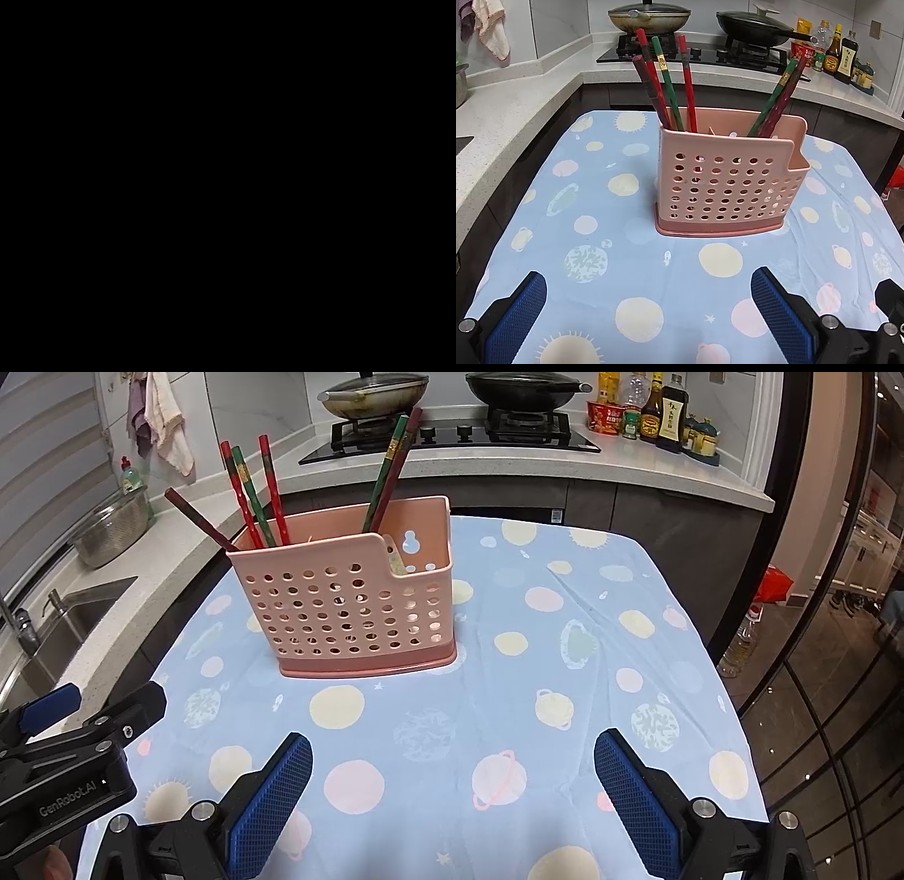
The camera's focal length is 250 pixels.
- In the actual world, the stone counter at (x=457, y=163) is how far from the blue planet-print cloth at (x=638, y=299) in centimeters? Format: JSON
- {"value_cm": 37.3}
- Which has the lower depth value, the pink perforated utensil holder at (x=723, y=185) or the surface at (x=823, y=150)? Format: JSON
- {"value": "pink perforated utensil holder at (x=723, y=185)"}
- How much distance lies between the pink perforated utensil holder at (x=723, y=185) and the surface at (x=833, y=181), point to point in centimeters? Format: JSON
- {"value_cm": 31.5}
